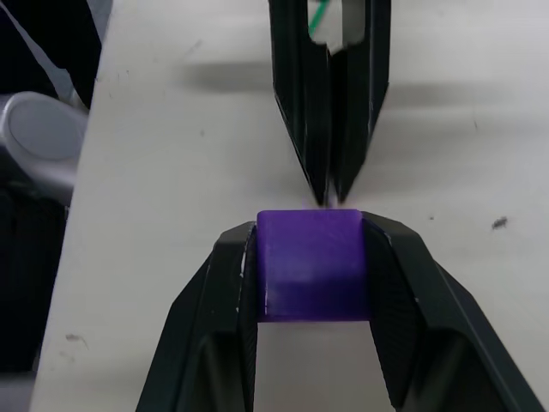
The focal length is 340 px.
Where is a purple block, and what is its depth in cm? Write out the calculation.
Position in the image: (311, 261)
Edge pixels: (310, 210), (313, 320)
Span in the image = sqrt((313 - 310)^2 + (320 - 210)^2) = 110 px
Physical span: about 2.7 cm
Distance = focal length * physical span / span in the image = 340 * 2.7 / 110 = 8.3 cm
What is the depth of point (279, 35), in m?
0.10
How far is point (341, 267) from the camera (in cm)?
8.2
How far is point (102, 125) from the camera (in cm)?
14.6
